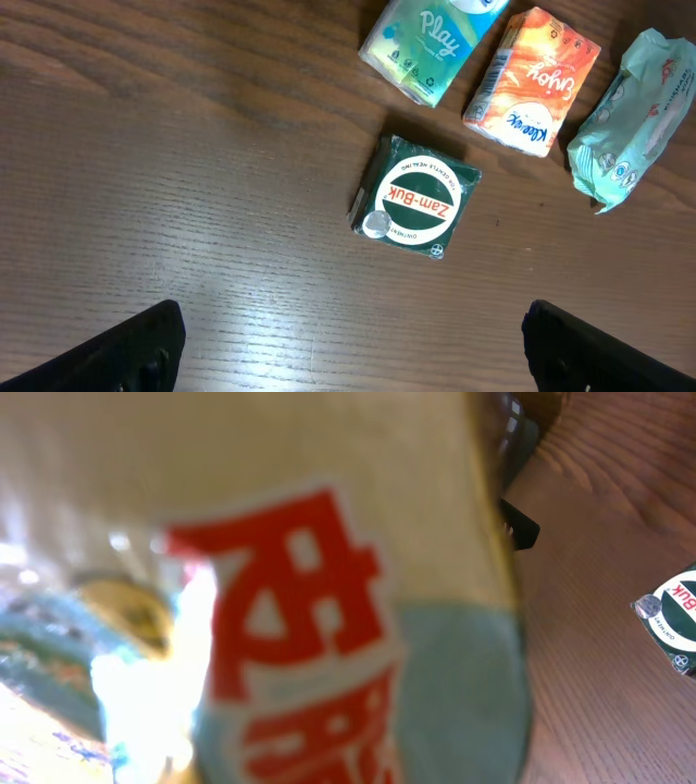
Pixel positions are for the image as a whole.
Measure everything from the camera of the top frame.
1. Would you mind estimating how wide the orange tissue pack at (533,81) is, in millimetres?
About 54 millimeters
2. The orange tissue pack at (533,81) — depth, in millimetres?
About 204 millimeters
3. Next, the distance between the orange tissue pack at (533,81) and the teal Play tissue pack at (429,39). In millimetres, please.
About 70 millimeters
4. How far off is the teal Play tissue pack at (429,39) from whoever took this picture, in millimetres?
About 182 millimeters
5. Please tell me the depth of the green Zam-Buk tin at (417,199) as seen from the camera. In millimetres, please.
About 208 millimeters
